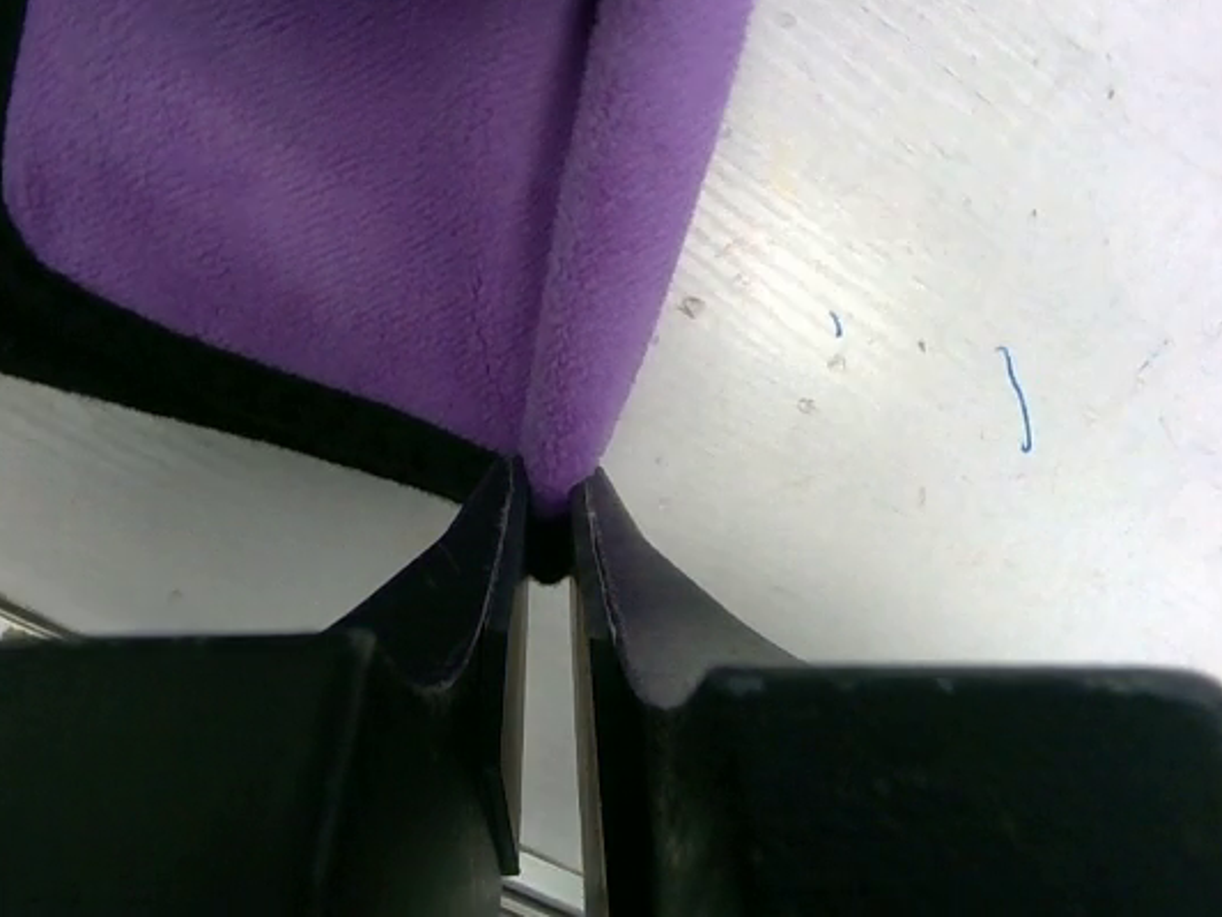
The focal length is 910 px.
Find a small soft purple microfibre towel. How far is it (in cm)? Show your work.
Location: (373, 129)
Opposite edges: (22, 46), (698, 188)
Apparent span = √((698 − 22)² + (188 − 46)²) = 691 px
Actual span ≈ 12.1 cm
Distance = focal length × actual span / apparent span = 910 × 12.1 / 691 = 15.9 cm
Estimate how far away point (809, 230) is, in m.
0.182
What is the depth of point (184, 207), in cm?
16.1
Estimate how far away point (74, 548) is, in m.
0.173
